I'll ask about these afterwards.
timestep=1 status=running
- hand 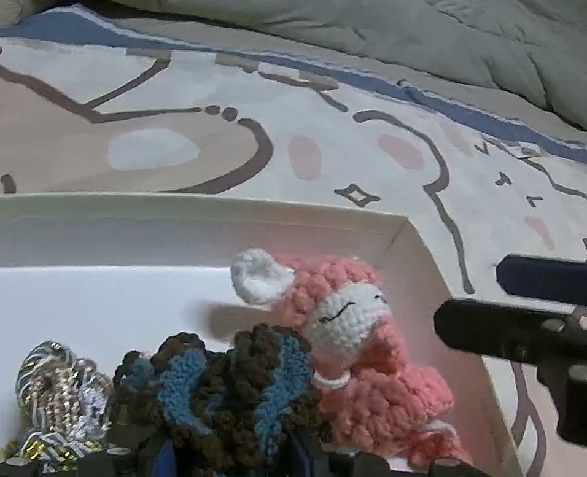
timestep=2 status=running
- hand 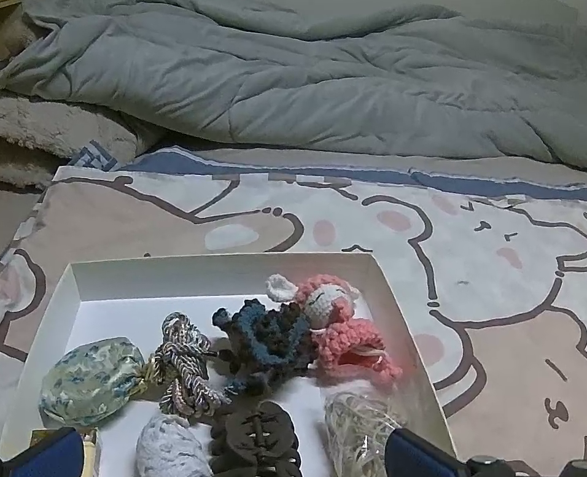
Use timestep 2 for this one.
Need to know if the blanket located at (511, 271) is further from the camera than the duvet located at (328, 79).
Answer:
no
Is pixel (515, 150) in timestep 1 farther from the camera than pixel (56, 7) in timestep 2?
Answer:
no
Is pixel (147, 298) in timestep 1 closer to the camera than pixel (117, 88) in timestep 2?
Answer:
yes
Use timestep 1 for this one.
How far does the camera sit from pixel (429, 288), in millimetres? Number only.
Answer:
250
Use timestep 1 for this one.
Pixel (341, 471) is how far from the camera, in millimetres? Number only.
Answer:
98
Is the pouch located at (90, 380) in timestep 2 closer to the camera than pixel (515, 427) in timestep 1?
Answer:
no
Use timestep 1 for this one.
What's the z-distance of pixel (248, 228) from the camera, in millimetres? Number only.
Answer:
245
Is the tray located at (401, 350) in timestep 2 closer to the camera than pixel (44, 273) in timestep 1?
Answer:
no
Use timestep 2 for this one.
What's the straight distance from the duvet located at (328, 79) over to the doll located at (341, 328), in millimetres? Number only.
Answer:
629
